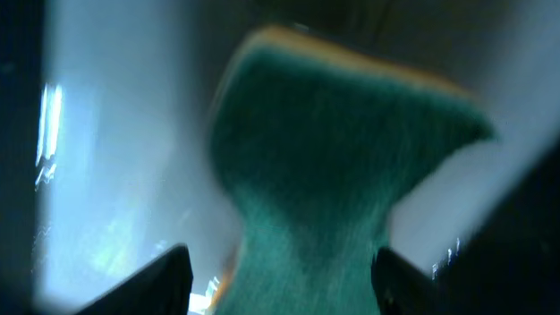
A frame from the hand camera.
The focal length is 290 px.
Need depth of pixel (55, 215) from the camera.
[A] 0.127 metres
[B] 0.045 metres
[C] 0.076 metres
[A]
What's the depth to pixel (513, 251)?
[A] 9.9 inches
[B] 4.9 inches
[B]
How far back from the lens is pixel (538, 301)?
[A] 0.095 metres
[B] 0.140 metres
[B]
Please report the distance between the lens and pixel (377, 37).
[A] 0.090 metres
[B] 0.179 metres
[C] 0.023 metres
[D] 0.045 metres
[A]
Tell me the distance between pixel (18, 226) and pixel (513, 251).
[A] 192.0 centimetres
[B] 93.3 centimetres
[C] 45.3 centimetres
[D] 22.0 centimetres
[D]
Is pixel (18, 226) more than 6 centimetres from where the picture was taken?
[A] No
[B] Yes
[B]
